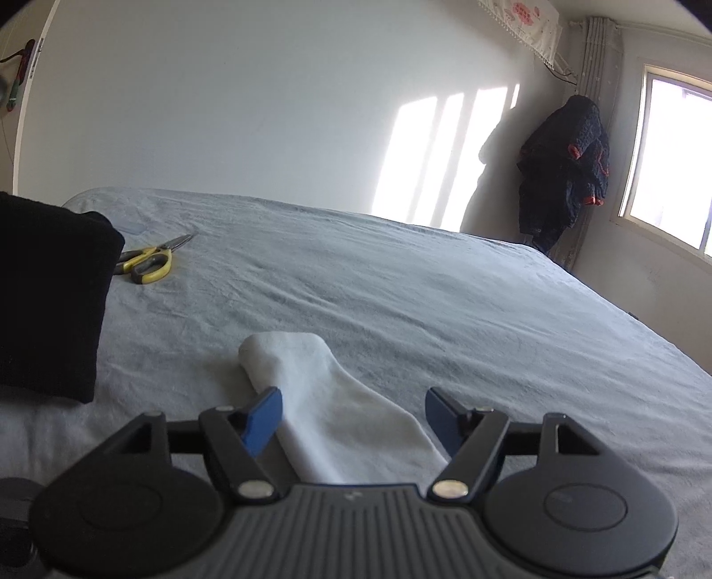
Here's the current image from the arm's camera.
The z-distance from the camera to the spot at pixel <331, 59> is 117.0 cm.
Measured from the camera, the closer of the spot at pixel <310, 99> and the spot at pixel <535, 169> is the spot at pixel <310, 99>.
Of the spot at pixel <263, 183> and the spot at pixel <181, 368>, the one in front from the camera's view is the spot at pixel <181, 368>.
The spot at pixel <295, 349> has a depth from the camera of 24.6 cm.
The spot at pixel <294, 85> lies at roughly 117.3 cm from the camera.
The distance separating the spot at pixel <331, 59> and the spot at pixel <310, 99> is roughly 22.8 cm.
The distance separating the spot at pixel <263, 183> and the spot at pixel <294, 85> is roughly 46.6 cm.
